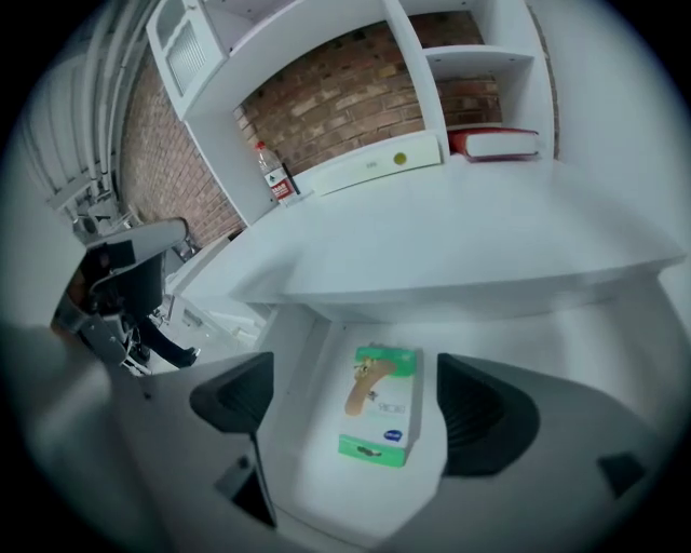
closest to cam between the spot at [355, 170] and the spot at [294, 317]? Of the two, the spot at [355, 170] and the spot at [294, 317], the one nearest the camera is the spot at [294, 317].
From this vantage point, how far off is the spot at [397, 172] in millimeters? The distance between the camera and the spot at [397, 172] comes out to 330mm.
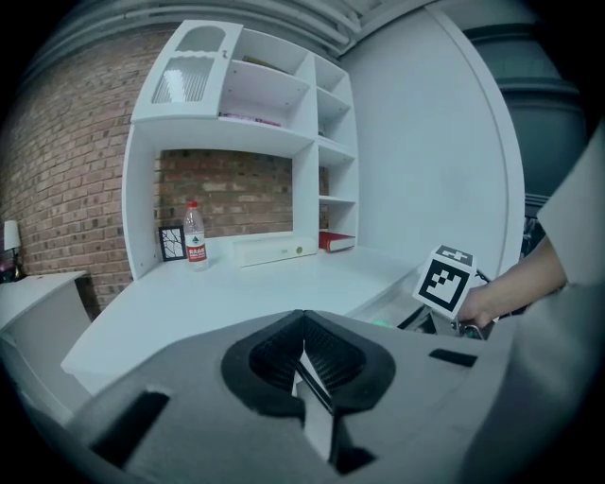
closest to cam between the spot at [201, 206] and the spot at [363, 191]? Of the two, the spot at [201, 206] and the spot at [363, 191], the one nearest the camera is the spot at [201, 206].
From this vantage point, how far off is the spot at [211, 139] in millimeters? The distance between the camera and the spot at [211, 139] comes out to 461mm.
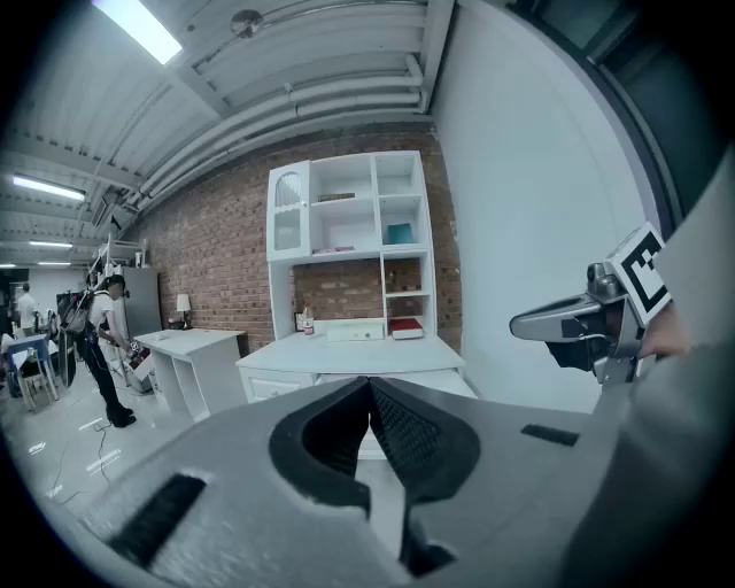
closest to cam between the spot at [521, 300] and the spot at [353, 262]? Of the two, the spot at [521, 300] and the spot at [353, 262], the one nearest the camera is the spot at [521, 300].
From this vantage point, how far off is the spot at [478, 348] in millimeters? The distance between the camera and the spot at [478, 348] comes out to 1035mm.
